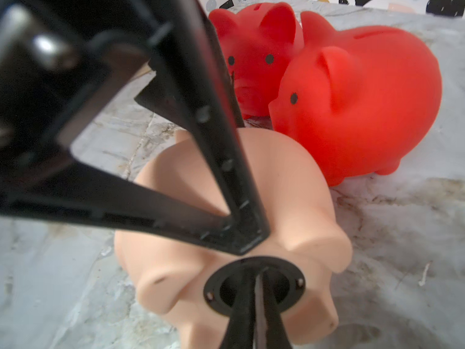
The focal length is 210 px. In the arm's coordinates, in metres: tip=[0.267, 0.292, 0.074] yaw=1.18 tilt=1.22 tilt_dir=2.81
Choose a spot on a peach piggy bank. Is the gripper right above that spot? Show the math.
Peach piggy bank: pixel (172, 268)
Where the gripper would land: (256, 281)
Gap right in the image ≈ -0.023 m
Gap up in the image ≈ -0.005 m (measured in the arm's xy plane; from this camera angle, the point appears above the landing spot)
Image right, in the arm's axes = (cos(yaw), sin(yaw)) = (cos(1.18), sin(1.18)) = (0.381, 0.925)
Image up, in the arm's axes = (-sin(yaw), cos(yaw)) = (-0.925, 0.381)
Move = gap right · image right + gap up · image up = -0.023 · (0.381, 0.925) + (-0.005) · (-0.925, 0.381) = (-0.004, -0.023) m
Target = tip + move = (0.267, 0.292) + (-0.004, -0.023) = (0.263, 0.269) m
Distance to move = √((-0.004)² + (-0.023)²) = 0.023 m
Lined up (within 0.02 m)? 0.023 ≥ 0.02, so no
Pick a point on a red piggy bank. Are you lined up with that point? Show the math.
Red piggy bank: pixel (356, 103)
Where the gripper would land: (256, 281)
Gap right in the image ≈ 0.063 m
Gap up in the image ≈ 0.077 m
Image right, in the arm's axes = (cos(yaw), sin(yaw)) = (cos(1.18), sin(1.18)) = (0.381, 0.925)
Image up, in the arm's axes = (-sin(yaw), cos(yaw)) = (-0.925, 0.381)
Move = gap right · image right + gap up · image up = 0.063 · (0.381, 0.925) + 0.077 · (-0.925, 0.381) = (-0.047, 0.088) m
Target = tip + move = (0.267, 0.292) + (-0.047, 0.088) = (0.220, 0.380) m
Distance to move = √((-0.047)² + 0.088²) = 0.100 m
Lined up (within 0.02 m)? 0.100 ≥ 0.02, so no
